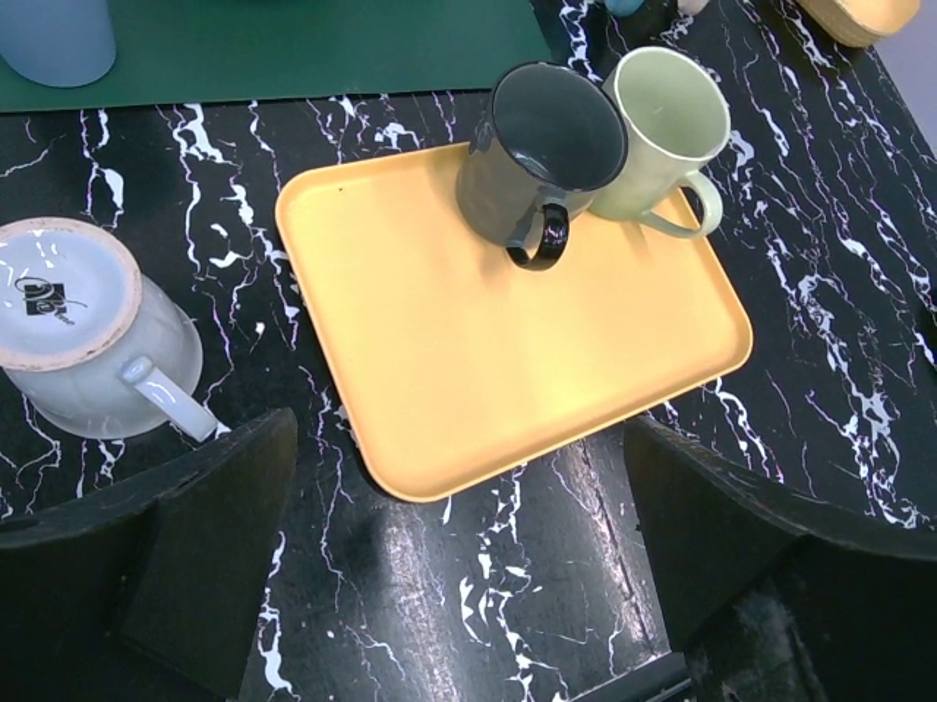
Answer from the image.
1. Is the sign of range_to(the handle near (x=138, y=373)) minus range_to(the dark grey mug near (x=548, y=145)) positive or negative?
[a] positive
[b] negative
b
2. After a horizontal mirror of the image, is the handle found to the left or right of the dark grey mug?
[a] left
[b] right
b
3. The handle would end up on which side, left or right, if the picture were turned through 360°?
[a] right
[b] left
b
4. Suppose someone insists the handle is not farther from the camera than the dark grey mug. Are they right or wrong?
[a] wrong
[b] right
b
